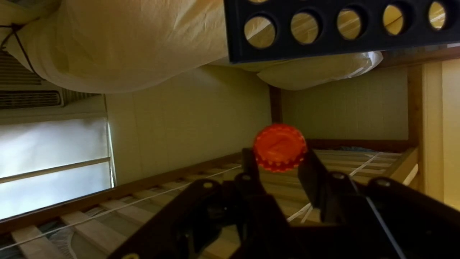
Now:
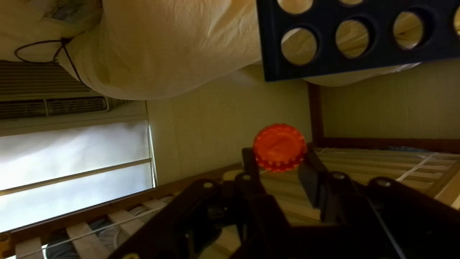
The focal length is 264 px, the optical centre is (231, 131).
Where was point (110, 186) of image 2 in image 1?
[63, 187]
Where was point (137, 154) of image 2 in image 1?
[94, 152]
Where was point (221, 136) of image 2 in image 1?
[185, 135]
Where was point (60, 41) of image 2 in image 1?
[10, 27]
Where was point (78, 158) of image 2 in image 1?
[26, 156]
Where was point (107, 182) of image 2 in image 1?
[59, 182]
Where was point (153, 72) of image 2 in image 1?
[117, 62]
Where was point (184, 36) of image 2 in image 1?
[149, 27]
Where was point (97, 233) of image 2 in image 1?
[48, 236]
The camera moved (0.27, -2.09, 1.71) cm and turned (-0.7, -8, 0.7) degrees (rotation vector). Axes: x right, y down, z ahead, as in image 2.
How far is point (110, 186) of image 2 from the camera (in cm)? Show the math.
In image 1: (63, 187)
Lens distortion: small
With the camera's turn undone = (63, 187) rotated by (0.7, 8, -0.7) degrees = (112, 181)
Parallax in y = 181 − 186 = -5 px, too small to triangulate
Depth by eye ≈ 122.2 cm
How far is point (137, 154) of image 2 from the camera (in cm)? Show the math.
In image 1: (94, 152)
Lens distortion: small
With the camera's turn undone = (94, 152) rotated by (0.7, 8, -0.7) degrees = (138, 149)
Parallax in y = 149 − 154 = -5 px, too small to triangulate
Depth by eye ≈ 129.9 cm
